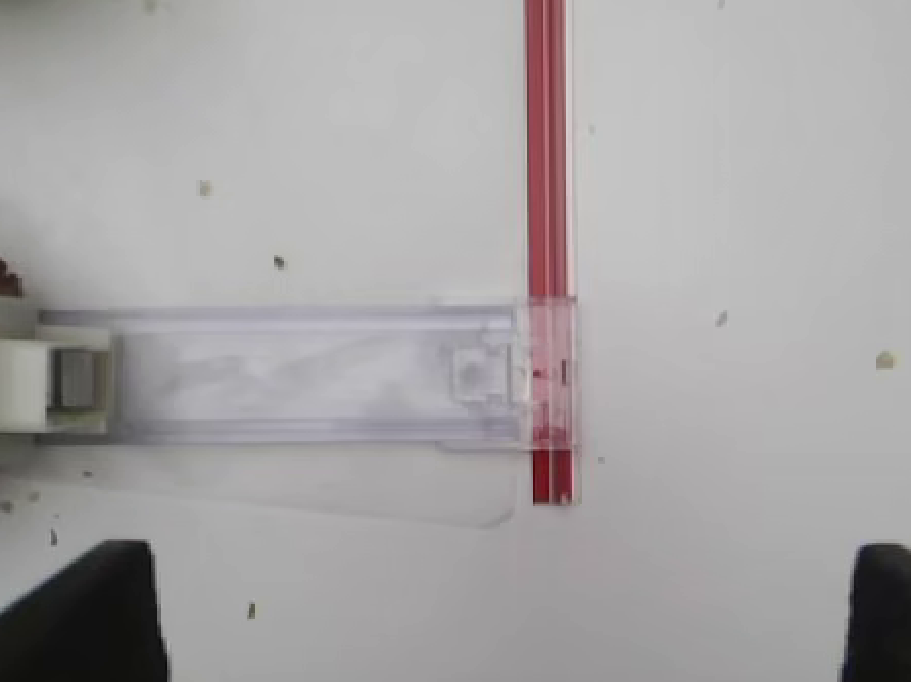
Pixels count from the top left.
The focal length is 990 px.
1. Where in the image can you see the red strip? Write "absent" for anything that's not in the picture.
(x=548, y=195)
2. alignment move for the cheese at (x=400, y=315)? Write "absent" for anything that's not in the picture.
absent
